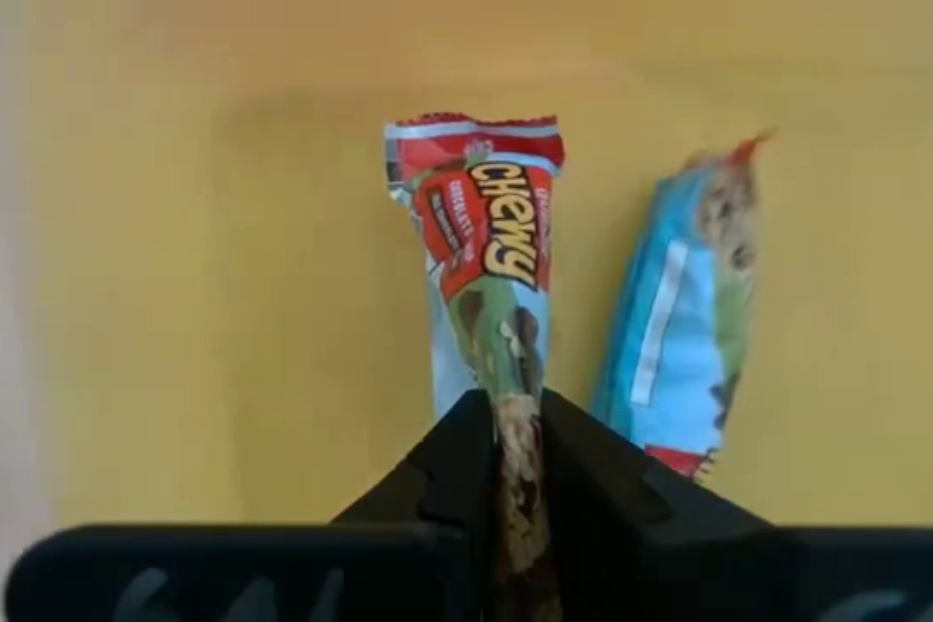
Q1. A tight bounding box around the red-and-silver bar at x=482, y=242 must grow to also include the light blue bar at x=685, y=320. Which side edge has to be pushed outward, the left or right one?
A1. right

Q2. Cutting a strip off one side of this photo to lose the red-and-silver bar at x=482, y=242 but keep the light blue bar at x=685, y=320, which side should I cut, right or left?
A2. left

